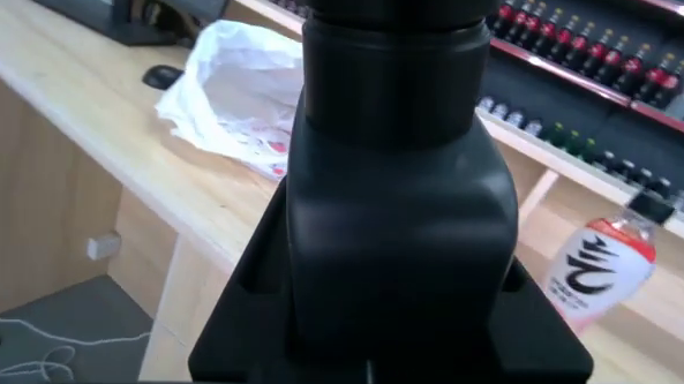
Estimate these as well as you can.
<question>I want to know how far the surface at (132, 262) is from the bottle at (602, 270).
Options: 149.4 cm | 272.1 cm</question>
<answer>149.4 cm</answer>
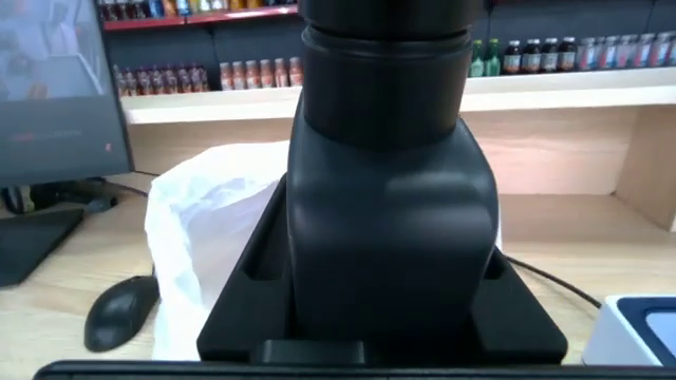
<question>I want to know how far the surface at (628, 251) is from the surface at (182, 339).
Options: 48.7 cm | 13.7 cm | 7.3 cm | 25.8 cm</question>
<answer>48.7 cm</answer>
